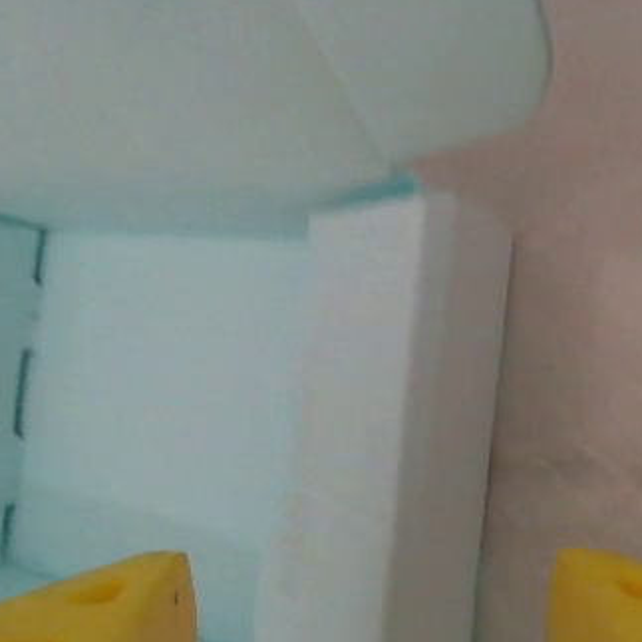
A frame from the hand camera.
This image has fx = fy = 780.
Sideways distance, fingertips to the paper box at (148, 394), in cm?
left by 5.7 cm
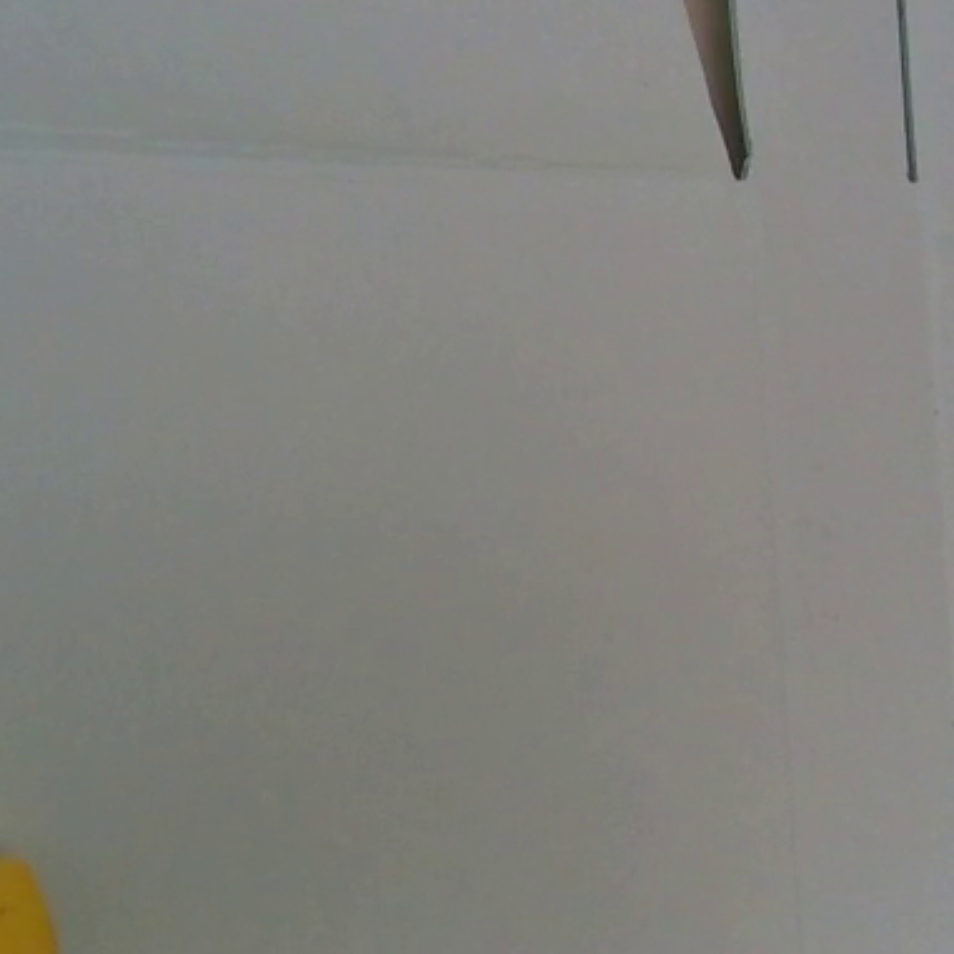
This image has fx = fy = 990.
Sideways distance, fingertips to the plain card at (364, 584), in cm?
left by 1.8 cm
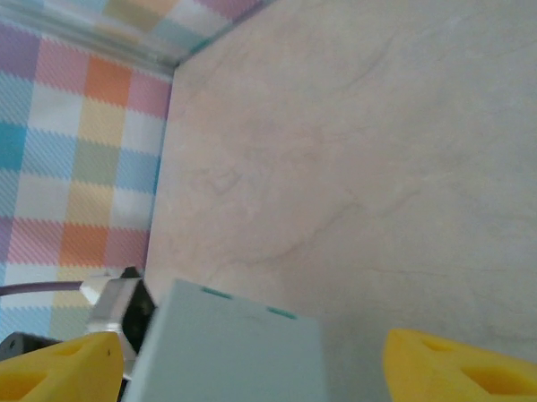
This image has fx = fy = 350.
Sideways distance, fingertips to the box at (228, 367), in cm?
left by 1.1 cm
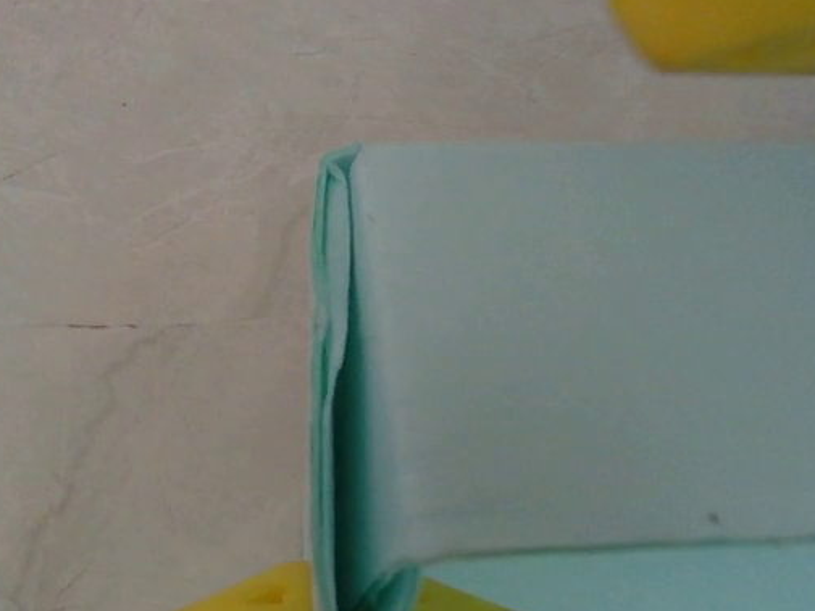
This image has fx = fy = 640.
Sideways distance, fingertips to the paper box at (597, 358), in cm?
right by 1.9 cm
